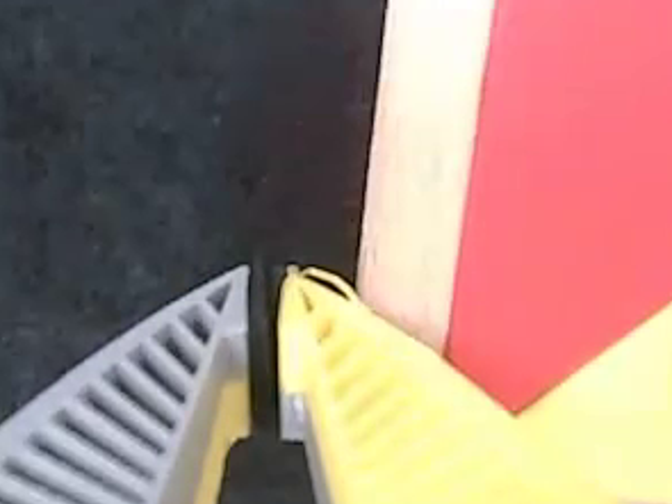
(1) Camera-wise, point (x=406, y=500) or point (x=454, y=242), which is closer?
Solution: point (x=406, y=500)
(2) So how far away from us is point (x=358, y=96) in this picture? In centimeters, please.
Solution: approximately 12.0 cm
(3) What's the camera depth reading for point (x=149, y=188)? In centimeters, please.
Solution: approximately 12.0 cm
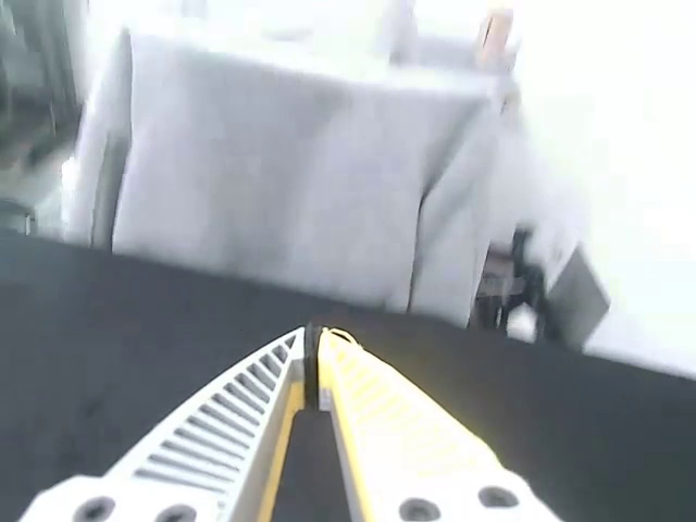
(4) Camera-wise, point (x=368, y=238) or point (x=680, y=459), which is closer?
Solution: point (x=680, y=459)
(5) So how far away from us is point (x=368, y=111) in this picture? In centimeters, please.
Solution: approximately 63.5 cm
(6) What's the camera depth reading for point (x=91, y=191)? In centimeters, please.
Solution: approximately 67.7 cm
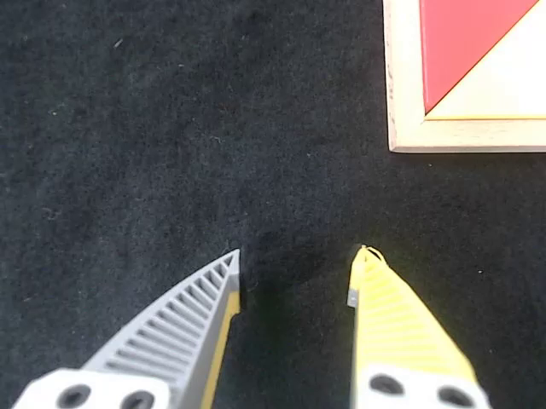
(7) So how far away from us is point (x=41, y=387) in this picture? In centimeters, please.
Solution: approximately 6.9 cm
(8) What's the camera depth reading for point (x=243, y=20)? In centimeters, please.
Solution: approximately 14.7 cm
